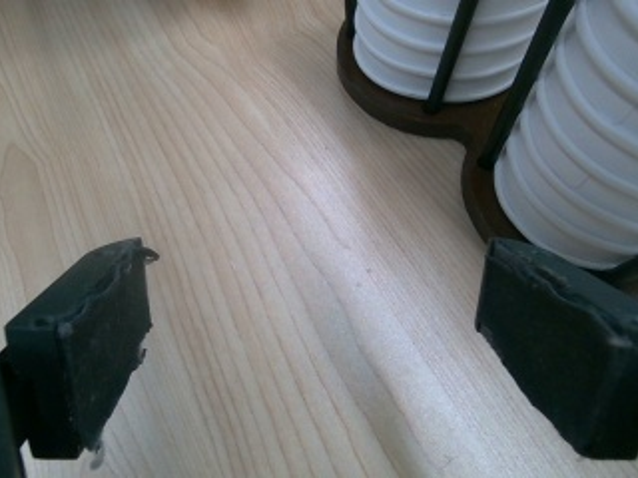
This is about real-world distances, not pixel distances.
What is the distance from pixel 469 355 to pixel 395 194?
0.250 feet

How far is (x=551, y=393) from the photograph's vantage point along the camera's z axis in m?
0.08

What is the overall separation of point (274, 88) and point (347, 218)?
0.09 m

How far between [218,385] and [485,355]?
103 millimetres

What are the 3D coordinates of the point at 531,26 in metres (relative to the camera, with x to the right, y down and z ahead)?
(0.084, -0.085, 0.180)

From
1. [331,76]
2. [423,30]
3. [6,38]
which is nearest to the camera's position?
[423,30]

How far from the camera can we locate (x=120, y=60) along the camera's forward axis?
0.824 feet

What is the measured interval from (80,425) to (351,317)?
124 millimetres

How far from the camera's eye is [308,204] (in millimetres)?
202

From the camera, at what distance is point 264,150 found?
0.712 ft

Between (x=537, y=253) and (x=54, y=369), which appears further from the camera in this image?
(x=537, y=253)

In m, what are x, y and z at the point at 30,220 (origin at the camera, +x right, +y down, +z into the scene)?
(-0.143, -0.009, 0.202)

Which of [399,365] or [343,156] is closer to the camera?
[399,365]

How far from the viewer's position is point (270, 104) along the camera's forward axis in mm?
230

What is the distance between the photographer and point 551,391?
0.08 m

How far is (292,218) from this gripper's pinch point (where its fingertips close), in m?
0.09

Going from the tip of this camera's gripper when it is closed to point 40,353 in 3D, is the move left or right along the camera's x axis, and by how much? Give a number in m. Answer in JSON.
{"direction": "left", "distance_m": 0.038}

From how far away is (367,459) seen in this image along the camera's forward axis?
154 millimetres

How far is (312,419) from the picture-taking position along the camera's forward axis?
16.0 cm

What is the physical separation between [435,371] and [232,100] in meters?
0.17

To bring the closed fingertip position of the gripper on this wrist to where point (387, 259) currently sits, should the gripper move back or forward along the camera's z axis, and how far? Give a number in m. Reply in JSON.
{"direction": "forward", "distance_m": 0.076}

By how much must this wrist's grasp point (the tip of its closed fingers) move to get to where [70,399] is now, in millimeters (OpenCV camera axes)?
(-35, 18, -51)

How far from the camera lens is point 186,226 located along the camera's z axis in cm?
19.8

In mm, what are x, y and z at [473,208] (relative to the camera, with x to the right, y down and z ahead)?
(65, -13, 190)

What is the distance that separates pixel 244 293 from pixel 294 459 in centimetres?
6.6

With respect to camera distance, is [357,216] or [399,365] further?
[357,216]

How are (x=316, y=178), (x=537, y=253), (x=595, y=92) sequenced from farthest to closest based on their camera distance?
(x=316, y=178)
(x=595, y=92)
(x=537, y=253)
